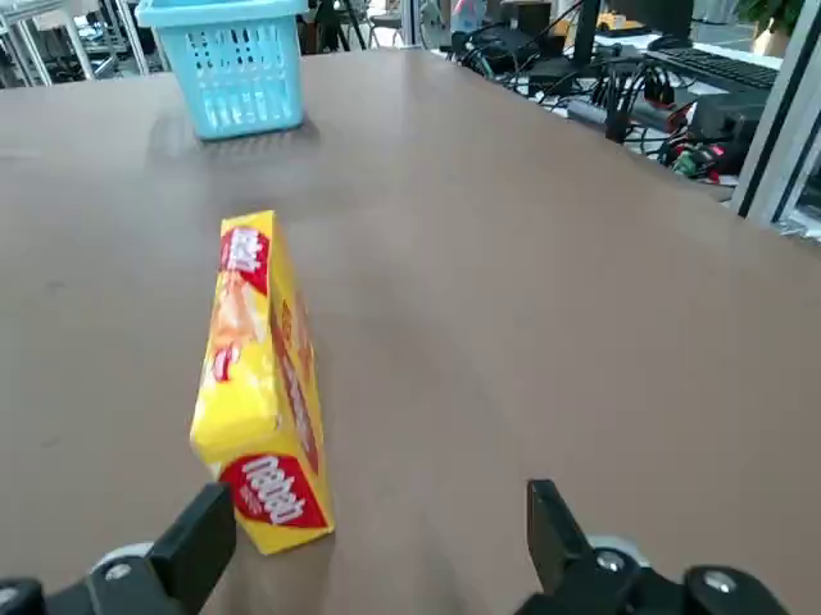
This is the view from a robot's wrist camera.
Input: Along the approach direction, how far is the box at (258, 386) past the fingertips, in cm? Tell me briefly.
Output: The box at (258, 386): 5.2 cm.
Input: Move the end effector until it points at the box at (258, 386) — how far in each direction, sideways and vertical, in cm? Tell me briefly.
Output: I'd say 5.5 cm to the left and 1.7 cm up.
